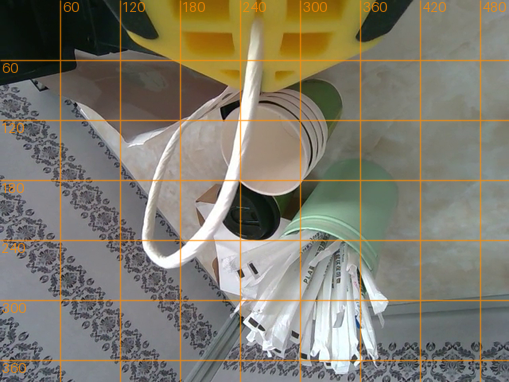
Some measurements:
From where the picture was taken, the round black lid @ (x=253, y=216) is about 38.2 centimetres away.
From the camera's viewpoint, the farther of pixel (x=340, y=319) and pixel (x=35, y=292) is pixel (x=35, y=292).
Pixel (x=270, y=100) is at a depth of 27.6 centimetres.
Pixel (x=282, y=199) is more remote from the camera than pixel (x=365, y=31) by 33.7 centimetres.
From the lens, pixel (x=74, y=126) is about 71.9 centimetres away.
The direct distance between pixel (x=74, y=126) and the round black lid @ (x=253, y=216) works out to 56.7 centimetres.
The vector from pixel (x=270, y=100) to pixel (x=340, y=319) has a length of 19.0 centimetres.
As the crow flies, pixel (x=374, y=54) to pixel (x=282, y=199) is 19.6 centimetres.
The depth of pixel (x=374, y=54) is 34.0 centimetres.
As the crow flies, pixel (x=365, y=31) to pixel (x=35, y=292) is 70.4 centimetres.
